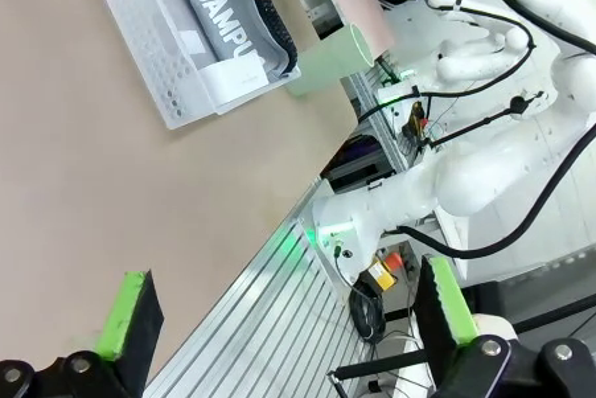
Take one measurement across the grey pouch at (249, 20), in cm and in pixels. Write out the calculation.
Physical size ≈ 10.5 cm
Edges: (209, 40), (274, 8)
Apparent size = sqrt((274 - 209)^2 + (40 - 8)^2) = 72 px
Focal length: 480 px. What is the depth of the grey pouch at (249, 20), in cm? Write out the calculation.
Depth = focal length * physical size / apparent size = 480 * 10.5 / 72 = 70.0 cm
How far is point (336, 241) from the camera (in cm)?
101.2
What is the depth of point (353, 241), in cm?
101.8
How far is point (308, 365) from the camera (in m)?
0.829
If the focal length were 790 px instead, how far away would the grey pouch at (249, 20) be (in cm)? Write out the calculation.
Depth = focal length * physical size / apparent size = 790 * 10.5 / 72 = 115.2 cm
